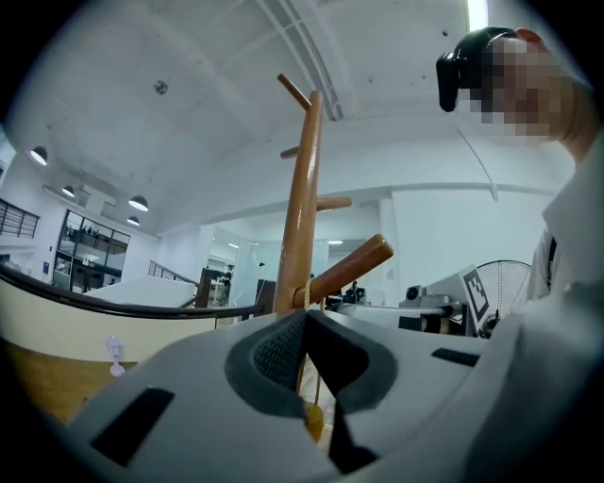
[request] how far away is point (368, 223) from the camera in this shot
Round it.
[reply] 318 centimetres
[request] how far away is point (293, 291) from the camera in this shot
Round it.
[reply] 13 centimetres
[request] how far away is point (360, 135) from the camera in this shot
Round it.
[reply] 143 centimetres
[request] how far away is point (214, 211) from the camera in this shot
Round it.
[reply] 227 centimetres
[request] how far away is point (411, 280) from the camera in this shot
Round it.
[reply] 91 centimetres
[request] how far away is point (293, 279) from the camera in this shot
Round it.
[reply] 13 centimetres
